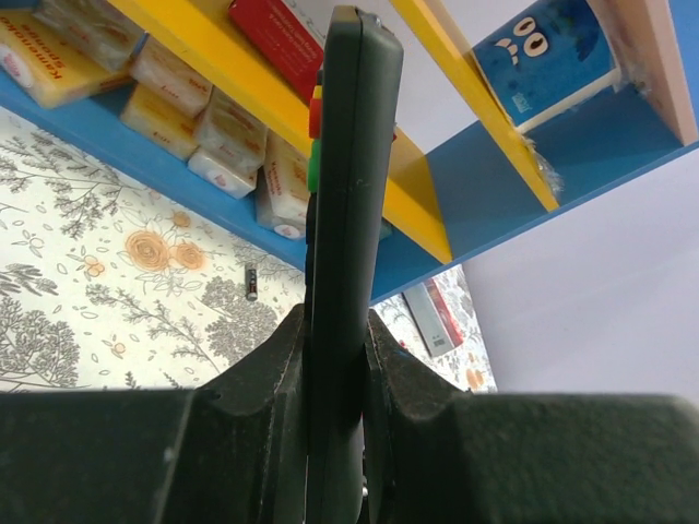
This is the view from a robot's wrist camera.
What is the depth value of the dark remote seen at (x=347, y=218)? Answer in millimetres.
80
camera to the point at (x=238, y=56) distance pls
Answer in millimetres.
344
Please report the distance between the lens and the point at (x=331, y=253). Answer in millimetres.
85
need distance the point at (x=331, y=253) to the dark remote seen at (x=347, y=218)
Answer in millimetres.
9
what's the real distance the point at (x=505, y=176) to the point at (x=343, y=429)
Answer in millimetres.
488
How far away from the viewer does the point at (x=505, y=176) sit? Answer in millimetres.
524
